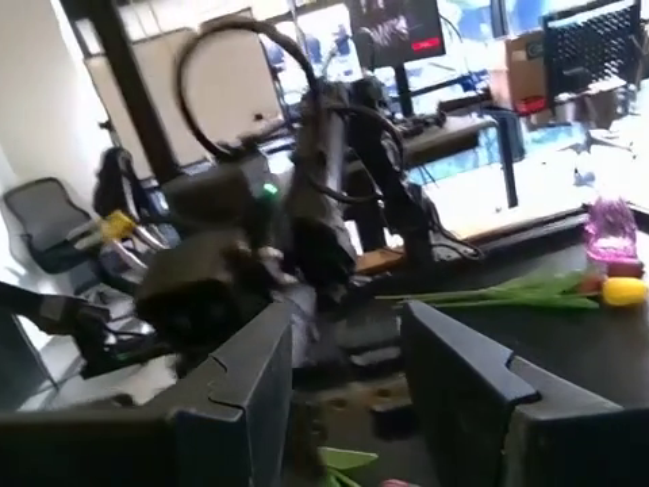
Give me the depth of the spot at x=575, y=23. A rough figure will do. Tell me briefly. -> Close to 2.06m.
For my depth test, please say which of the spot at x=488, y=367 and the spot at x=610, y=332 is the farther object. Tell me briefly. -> The spot at x=610, y=332.
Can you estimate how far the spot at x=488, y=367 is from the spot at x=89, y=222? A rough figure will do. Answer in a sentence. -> It comes to 3.50m.
